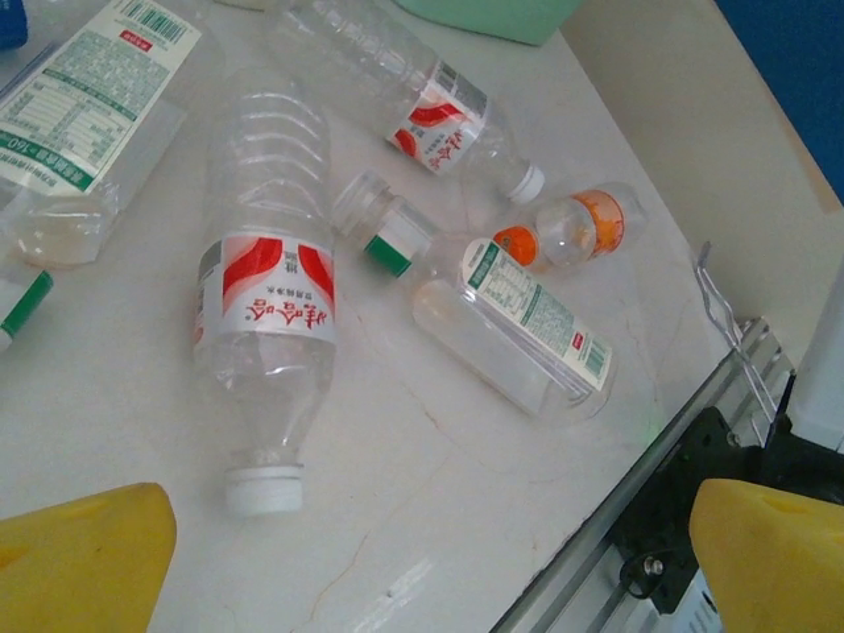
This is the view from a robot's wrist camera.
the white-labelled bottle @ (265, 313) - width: 59 mm
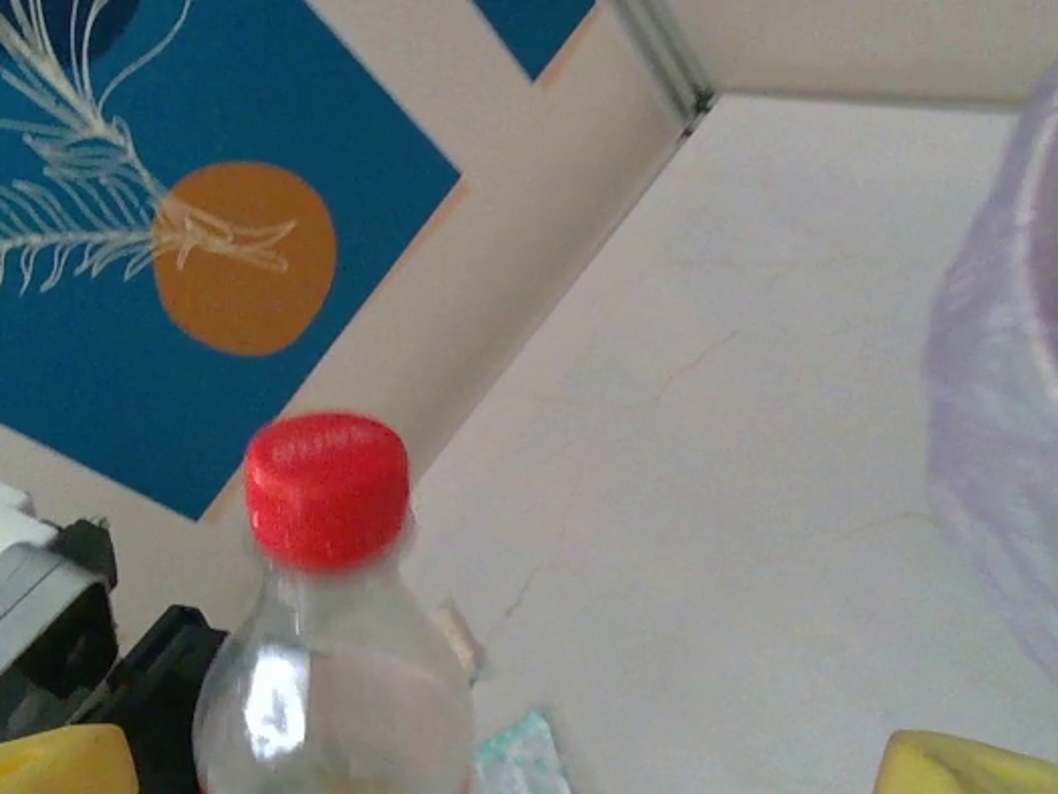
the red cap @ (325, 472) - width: 28 mm
